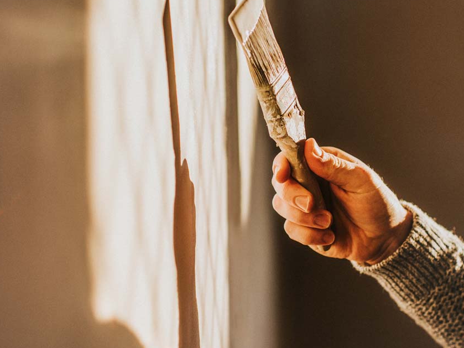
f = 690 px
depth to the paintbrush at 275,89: 50.9 centimetres
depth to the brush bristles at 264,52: 50.5 centimetres
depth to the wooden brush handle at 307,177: 63.3 centimetres
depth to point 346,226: 80.4 centimetres
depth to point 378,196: 75.6 centimetres
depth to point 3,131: 34.5 centimetres
